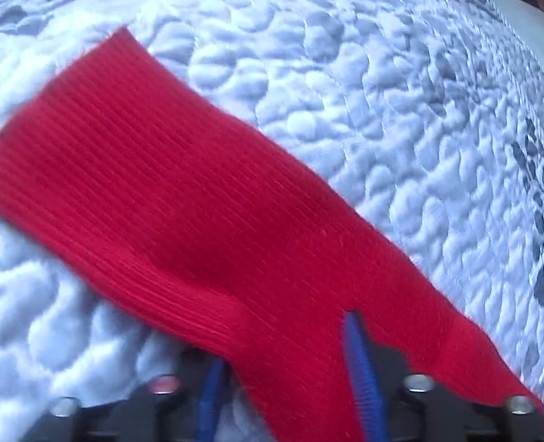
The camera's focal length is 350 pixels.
Question: Give me the range from the camera to pixel <235, 89>. A rough figure will do. Answer in a sentence.
Answer: That's 0.15 meters.

Question: Is pixel <445, 234> further away from the camera than pixel <367, 404>?
Answer: Yes

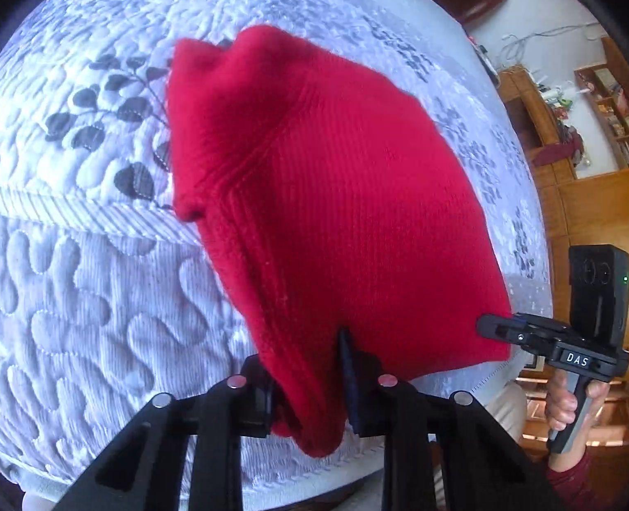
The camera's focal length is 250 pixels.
Question: Give me the range from the camera to the red ribbed knit garment at pixel <332, 203>. A rough figure will do. Answer in a sentence.
Answer: That's 0.13 meters.

Question: Is pixel <288, 151> further away from the camera than pixel <328, 58>?
Answer: No

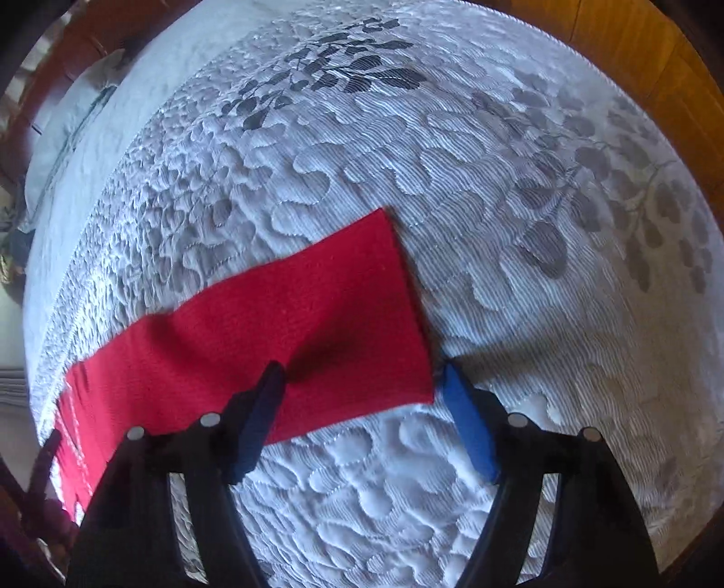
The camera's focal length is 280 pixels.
Question: Give me the range from the camera to pixel <129, 300>. A rough figure will do. Answer in a sentence.
Answer: That's 0.18 meters.

Question: Is the sleeve cuff at pixel <343, 313> further away from the camera than pixel <146, 391>?
Answer: No

